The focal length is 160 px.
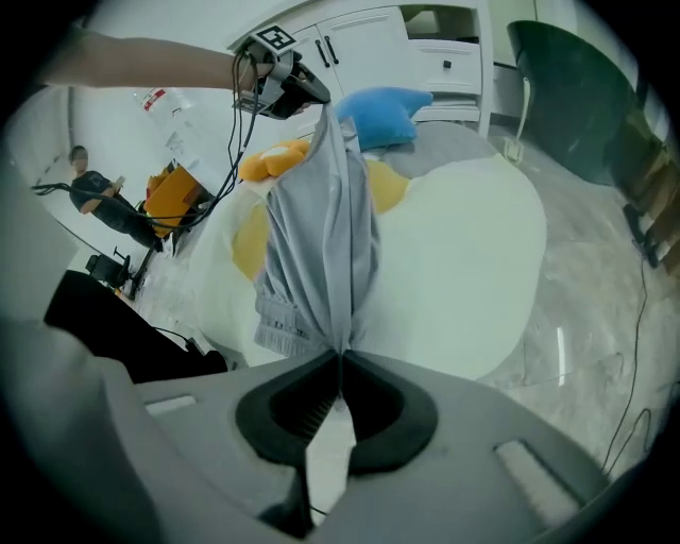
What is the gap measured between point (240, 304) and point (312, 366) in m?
0.250

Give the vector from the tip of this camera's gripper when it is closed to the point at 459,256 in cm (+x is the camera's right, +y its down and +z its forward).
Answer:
(14.0, -7.4, 4.8)

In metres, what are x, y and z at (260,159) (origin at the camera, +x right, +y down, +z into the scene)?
(-0.277, -0.407, 0.463)

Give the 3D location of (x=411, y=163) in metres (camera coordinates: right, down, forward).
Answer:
(0.153, -0.240, 0.286)

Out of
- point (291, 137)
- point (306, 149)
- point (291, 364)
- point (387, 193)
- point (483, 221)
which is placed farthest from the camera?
point (291, 137)

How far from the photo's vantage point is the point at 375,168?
0.280 metres

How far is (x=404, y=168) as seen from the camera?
28.8cm

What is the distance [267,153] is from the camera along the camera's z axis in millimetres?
483

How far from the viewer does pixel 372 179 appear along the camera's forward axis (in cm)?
26.8

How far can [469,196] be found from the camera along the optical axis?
17.8cm

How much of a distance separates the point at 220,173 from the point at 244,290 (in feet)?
4.614

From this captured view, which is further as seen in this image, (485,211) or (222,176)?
(222,176)

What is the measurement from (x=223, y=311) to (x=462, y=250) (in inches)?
16.02

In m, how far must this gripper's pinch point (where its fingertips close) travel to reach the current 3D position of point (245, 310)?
0.224

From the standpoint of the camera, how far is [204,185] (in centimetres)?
108.7

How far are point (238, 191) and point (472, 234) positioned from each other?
0.654 m

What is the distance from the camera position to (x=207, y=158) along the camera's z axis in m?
0.889

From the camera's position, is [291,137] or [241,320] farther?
[291,137]

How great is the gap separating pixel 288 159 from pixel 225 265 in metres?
0.402

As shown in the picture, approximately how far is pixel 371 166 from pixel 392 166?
0.194 feet

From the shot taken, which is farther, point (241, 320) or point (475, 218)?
point (241, 320)

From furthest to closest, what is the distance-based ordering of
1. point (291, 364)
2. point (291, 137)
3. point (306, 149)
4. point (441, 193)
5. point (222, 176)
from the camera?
1. point (222, 176)
2. point (291, 137)
3. point (306, 149)
4. point (441, 193)
5. point (291, 364)

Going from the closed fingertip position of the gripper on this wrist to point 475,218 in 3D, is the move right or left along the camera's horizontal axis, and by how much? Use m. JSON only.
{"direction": "right", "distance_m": 0.178}

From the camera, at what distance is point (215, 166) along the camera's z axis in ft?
3.170

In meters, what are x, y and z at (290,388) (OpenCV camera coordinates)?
(-0.023, 0.052, 0.064)

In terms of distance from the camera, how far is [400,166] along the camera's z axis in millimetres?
296

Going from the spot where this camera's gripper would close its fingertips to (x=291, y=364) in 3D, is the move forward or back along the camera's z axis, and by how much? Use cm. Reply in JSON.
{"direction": "back", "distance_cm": 2.2}
